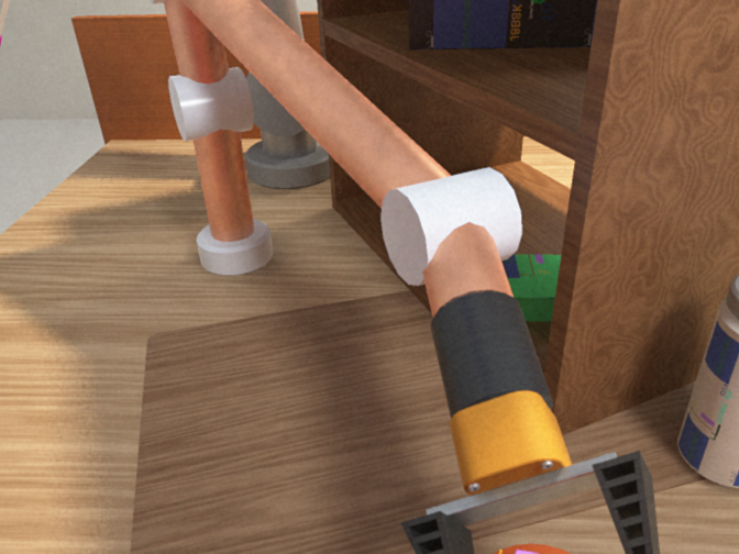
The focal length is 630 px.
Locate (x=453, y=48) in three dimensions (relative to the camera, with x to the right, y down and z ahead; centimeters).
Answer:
(7.3, -19.8, 54.9)

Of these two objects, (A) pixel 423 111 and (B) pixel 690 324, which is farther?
(A) pixel 423 111

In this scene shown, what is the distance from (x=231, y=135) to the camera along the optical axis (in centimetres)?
62.8

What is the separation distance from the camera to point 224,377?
0.546m

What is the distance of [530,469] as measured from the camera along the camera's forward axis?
277 mm

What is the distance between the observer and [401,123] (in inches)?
31.03

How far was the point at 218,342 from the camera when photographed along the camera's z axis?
589 millimetres

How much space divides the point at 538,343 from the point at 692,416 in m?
0.143

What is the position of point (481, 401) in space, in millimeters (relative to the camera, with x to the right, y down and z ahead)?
(53, 59, 299)

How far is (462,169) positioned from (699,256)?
0.455 meters

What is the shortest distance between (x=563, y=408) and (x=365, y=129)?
0.800 ft

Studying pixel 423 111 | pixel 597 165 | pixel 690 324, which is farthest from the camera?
pixel 423 111

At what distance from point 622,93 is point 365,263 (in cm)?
39.9

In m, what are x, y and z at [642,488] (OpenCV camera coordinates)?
(0.110, 0.085, 0.253)

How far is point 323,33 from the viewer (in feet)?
2.284

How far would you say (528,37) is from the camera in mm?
540

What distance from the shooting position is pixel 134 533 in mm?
418

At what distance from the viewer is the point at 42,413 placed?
1.704ft

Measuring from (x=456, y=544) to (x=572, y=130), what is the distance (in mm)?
236

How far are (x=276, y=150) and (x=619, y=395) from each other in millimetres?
574

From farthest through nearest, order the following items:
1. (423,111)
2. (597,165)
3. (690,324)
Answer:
(423,111), (690,324), (597,165)

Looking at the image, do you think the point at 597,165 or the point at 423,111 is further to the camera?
the point at 423,111
